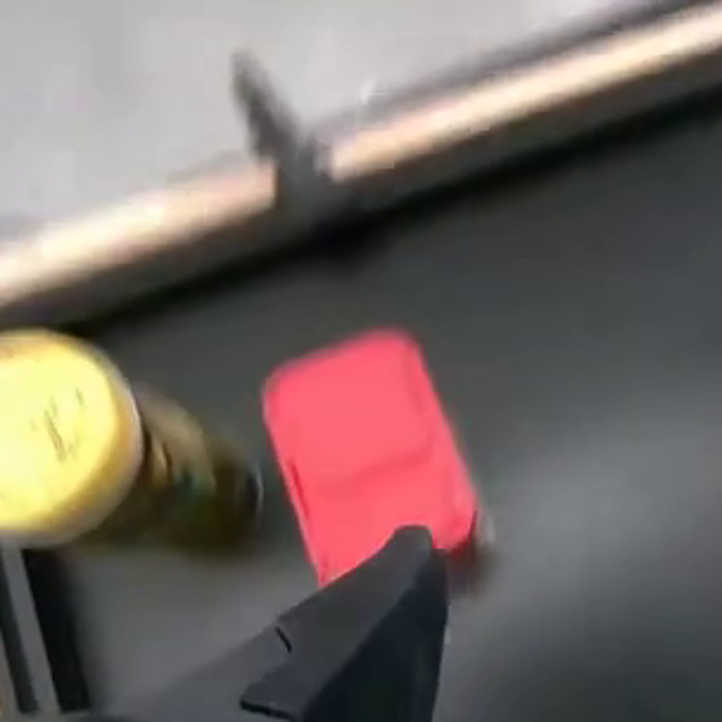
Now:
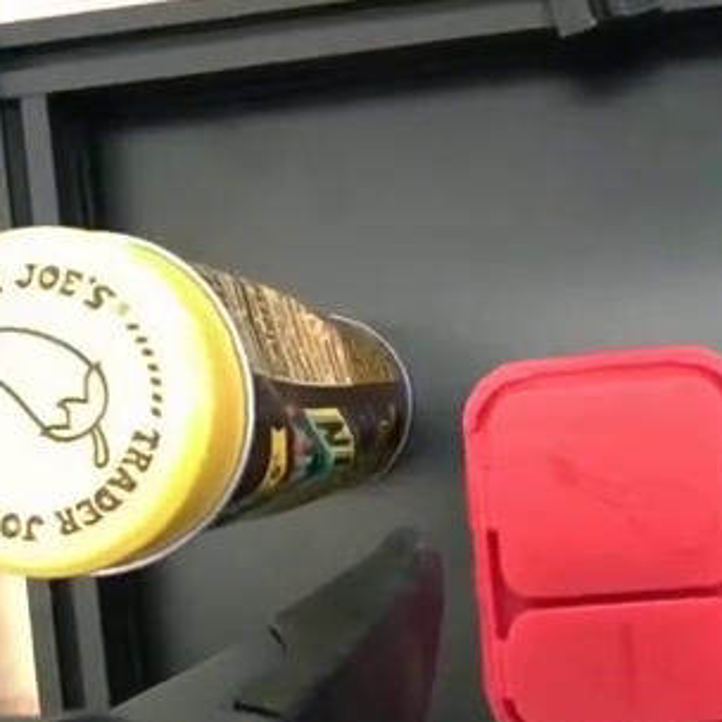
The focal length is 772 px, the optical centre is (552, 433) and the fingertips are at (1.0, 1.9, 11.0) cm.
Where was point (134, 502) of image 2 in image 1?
[73, 468]
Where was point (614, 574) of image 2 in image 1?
[362, 457]
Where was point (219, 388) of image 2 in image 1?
[116, 410]
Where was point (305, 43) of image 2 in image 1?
[144, 280]
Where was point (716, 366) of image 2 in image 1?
[393, 335]
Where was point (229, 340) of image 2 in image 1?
[119, 389]
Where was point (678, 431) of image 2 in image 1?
[379, 371]
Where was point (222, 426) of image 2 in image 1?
[119, 429]
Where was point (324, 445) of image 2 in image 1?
[190, 471]
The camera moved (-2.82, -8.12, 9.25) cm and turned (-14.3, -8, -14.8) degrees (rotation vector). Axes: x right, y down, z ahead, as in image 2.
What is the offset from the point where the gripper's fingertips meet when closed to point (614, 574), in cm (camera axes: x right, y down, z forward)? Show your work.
Same point in image 1: (362, 457)
Lens distortion: small
With the camera's turn undone = (362, 457) rotated by (14.3, 8, 14.8) degrees = (494, 229)
Shift in y = 229 - 574 = -345 px
Pixels from centre = 229 - 433 = -204 px
Depth = (focal length * move down - pixels from centre * move ahead) / shift = (772 * (-8.12) - (-204) * 9.25) / (-345) = (-6268.64 - (-1887)) / (-345) = -4381.64 / (-345) = 12.7 cm
Right of the camera = (x - centre x) * depth / focal length = (614 - 552) * 12.7 / 772 = 1.0 cm
Down from the camera = (y - centre y) * depth / focal length = (574 - 433) * 12.7 / 772 = 2.3 cm
Offset = (right, down, depth) - fingertips = (1.0, 2.3, 12.7) - (1.0, 1.9, 11.0) = (0.0, 0.4, 1.7) cm
Between the fingers? maybe
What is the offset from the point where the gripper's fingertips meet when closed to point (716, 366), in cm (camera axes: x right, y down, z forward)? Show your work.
Same point in image 1: (393, 335)
Lens distortion: small
With the camera's turn undone = (393, 335) rotated by (14.3, 8, 14.8) degrees = (553, 107)
Shift in y = 107 - 366 = -259 px
Pixels from centre = 107 - 433 = -326 px
Depth = (focal length * move down - pixels from centre * move ahead) / shift = (772 * (-8.12) - (-326) * 9.25) / (-259) = (-6268.64 - (-3015.5)) / (-259) = -3253.14 / (-259) = 12.6 cm
Right of the camera = (x - centre x) * depth / focal length = (716 - 552) * 12.6 / 772 = 2.7 cm
Down from the camera = (y - centre y) * depth / focal length = (366 - 433) * 12.6 / 772 = -1.1 cm
Offset = (right, down, depth) - fingertips = (2.7, -1.1, 12.6) - (1.0, 1.9, 11.0) = (1.7, -3.0, 1.6) cm
Between the fingers? no
